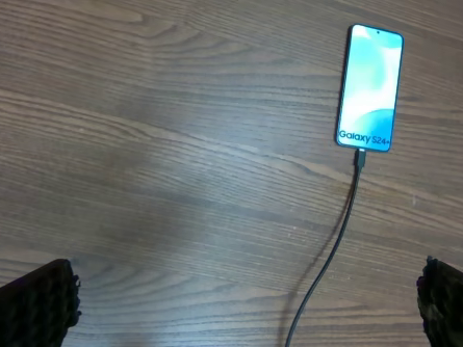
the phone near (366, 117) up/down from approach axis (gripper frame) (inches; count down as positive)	2.7
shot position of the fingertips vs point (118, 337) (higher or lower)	higher
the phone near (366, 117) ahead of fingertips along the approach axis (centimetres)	33.8
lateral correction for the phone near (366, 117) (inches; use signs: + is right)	6.4
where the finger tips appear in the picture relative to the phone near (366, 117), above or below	below
